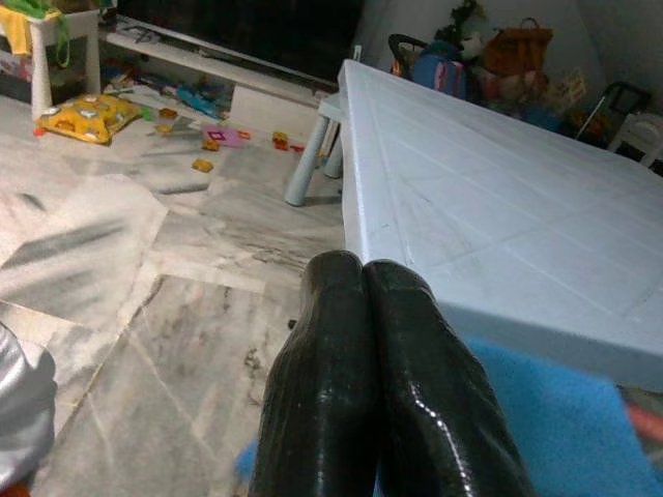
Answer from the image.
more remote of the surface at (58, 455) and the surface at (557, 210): surface at (58, 455)
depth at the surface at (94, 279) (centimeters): 111.2
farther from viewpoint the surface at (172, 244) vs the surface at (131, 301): surface at (172, 244)
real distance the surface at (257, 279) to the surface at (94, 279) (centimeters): 44.4
